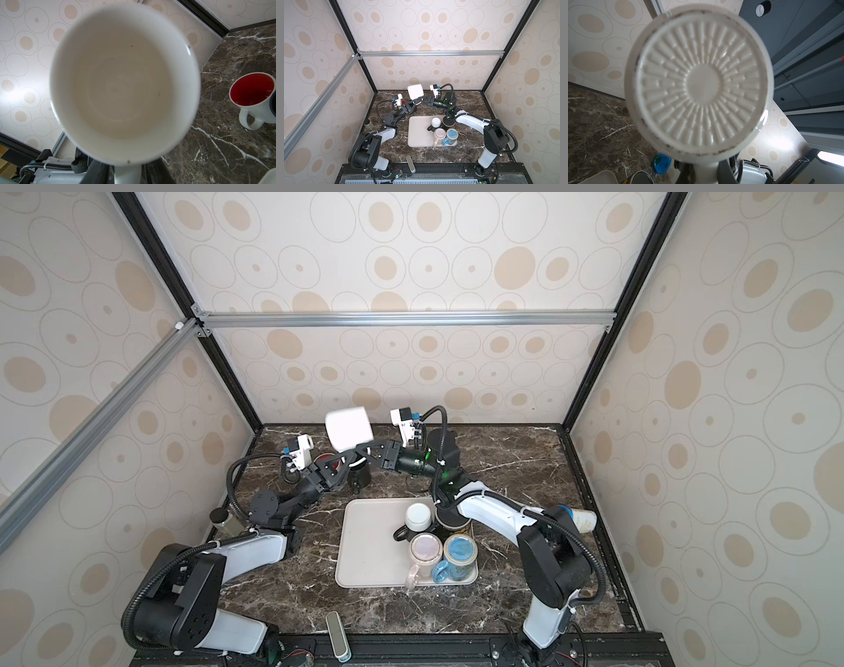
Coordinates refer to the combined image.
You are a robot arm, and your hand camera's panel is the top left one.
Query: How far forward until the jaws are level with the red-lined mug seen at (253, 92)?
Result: The red-lined mug seen at (253, 92) is 20 centimetres ahead.
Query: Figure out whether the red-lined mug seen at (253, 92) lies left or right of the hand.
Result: Right, that's it.
